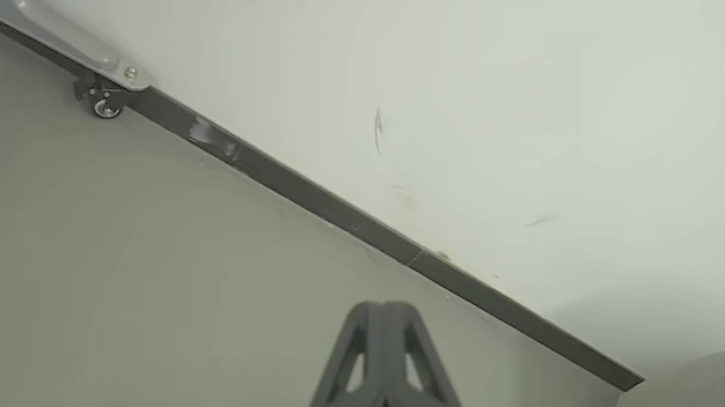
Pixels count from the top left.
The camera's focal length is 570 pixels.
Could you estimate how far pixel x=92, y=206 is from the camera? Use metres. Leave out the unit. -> 0.703
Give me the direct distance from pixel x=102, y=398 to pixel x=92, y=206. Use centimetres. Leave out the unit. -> 25.4
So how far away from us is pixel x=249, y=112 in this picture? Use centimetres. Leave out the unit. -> 83.7
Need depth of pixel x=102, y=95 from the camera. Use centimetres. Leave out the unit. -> 80.0
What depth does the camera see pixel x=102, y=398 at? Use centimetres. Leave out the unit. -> 54.8
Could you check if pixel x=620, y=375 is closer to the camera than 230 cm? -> yes
